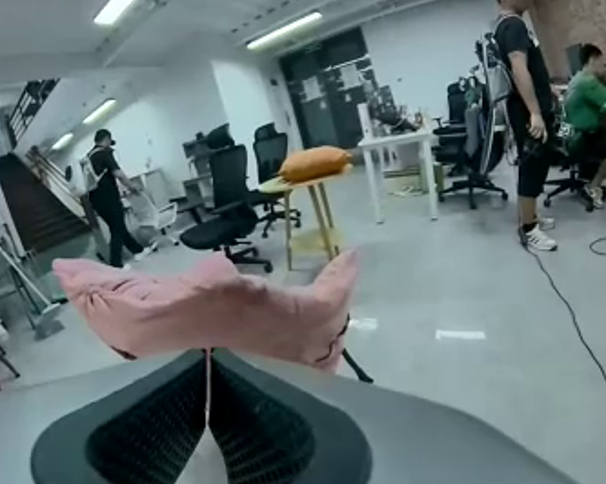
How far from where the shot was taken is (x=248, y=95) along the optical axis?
13.281ft

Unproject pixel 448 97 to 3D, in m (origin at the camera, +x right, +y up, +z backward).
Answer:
(2.591, 2.315, -4.377)

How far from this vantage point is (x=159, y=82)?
367.5cm

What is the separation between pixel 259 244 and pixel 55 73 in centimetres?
317.9

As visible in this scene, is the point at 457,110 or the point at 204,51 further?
the point at 457,110

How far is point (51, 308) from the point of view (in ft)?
6.034

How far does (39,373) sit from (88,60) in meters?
3.599

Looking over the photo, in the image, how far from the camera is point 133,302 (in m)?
0.345

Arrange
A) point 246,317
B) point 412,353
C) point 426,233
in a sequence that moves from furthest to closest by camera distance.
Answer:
point 426,233, point 412,353, point 246,317

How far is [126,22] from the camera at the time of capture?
211.0 cm

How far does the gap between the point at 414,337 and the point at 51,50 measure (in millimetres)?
4218

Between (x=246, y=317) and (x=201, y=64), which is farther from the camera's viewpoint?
(x=201, y=64)

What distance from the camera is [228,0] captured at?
104.21 inches

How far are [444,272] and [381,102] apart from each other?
4.665 ft

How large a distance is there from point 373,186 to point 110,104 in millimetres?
4665

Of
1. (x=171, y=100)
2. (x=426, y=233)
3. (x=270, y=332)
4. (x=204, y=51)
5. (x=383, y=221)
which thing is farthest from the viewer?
(x=171, y=100)

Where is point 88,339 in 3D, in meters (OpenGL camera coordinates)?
(-1.498, -0.772, -1.558)

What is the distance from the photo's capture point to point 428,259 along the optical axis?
1.936 meters

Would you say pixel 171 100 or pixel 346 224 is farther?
pixel 171 100

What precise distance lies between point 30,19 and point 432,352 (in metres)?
3.831

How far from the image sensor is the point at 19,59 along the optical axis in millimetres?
1537

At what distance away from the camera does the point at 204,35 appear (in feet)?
10.507

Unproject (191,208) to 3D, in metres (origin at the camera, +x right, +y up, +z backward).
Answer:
(-0.899, 0.274, -2.125)
